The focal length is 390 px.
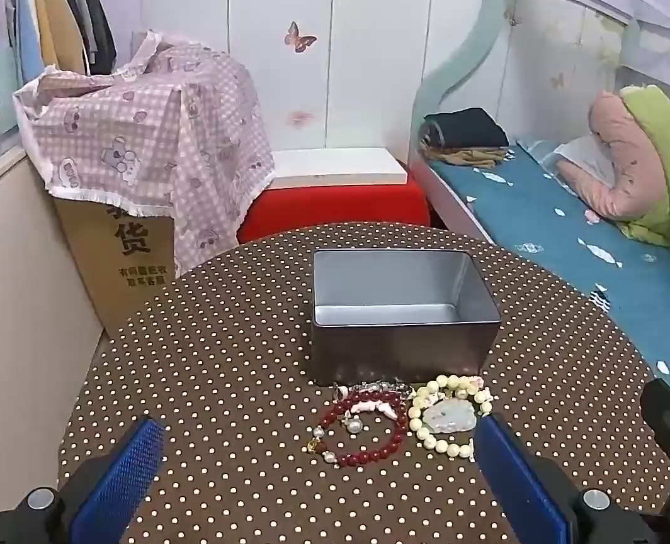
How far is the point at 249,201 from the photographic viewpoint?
1.301 m

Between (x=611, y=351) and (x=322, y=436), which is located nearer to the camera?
(x=322, y=436)

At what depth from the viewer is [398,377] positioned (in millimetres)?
303

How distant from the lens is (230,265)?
1.422 feet

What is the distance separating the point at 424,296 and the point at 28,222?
37.70 inches

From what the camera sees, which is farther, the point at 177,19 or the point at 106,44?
the point at 177,19

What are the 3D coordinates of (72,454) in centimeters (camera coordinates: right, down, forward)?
(-20.8, 13.9, 23.1)

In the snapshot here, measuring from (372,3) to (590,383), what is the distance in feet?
5.131

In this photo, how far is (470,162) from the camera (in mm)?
1459

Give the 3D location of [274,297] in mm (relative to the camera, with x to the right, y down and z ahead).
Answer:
(-61, 26, 391)

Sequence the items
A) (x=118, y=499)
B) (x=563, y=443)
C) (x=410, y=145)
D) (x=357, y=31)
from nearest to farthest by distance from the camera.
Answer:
(x=118, y=499)
(x=563, y=443)
(x=357, y=31)
(x=410, y=145)

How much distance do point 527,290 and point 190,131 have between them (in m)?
0.760

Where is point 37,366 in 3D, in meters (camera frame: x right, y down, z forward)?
(-0.767, 0.224, 0.766)

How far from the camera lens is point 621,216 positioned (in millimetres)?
1153

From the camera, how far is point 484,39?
139.5 cm

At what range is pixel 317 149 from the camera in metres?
1.659

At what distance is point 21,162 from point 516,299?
1.079 meters

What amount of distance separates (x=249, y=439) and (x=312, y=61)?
1.541m

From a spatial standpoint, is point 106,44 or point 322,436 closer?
point 322,436

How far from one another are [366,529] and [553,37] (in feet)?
6.686

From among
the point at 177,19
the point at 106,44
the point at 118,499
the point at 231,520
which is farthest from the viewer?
the point at 177,19

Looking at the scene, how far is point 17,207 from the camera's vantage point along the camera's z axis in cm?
70.8

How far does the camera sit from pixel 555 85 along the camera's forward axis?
5.068 feet
